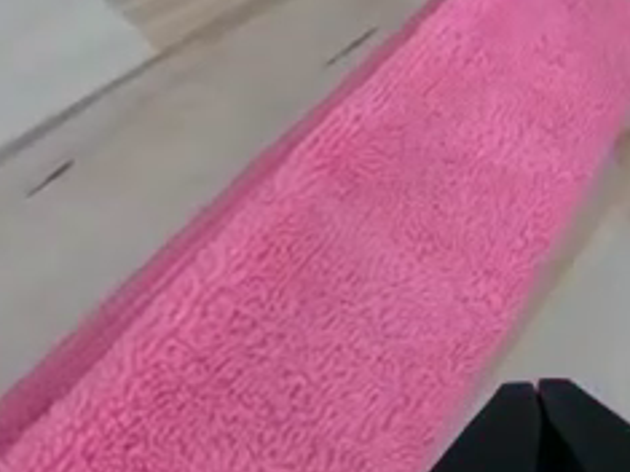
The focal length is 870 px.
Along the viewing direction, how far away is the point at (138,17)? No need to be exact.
Close to 26 centimetres.

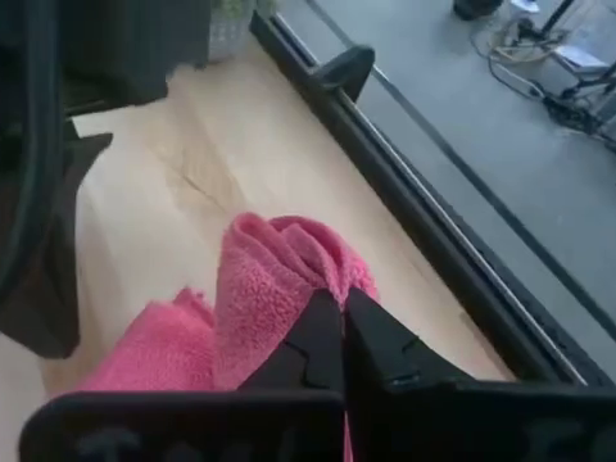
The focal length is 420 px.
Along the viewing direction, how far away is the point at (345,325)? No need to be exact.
Close to 9 centimetres.

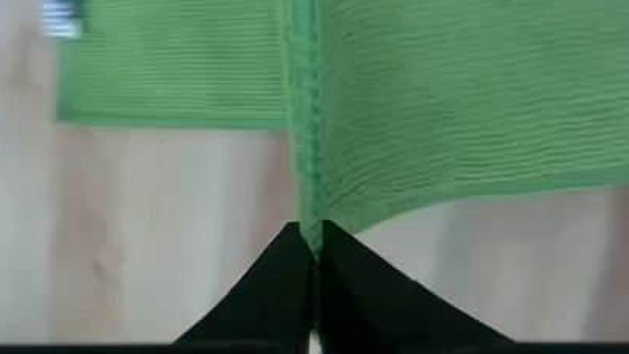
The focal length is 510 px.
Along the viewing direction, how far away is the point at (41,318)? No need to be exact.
Close to 25 centimetres.

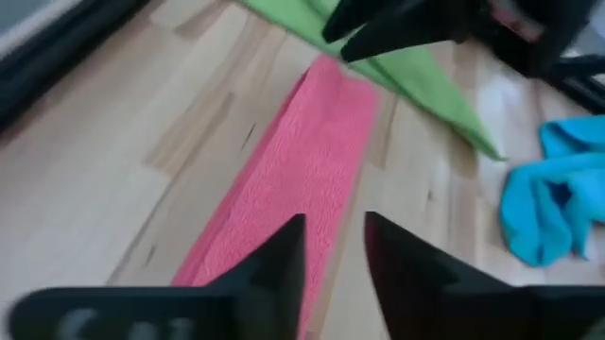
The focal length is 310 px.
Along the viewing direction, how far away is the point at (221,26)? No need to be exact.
Close to 28 centimetres.

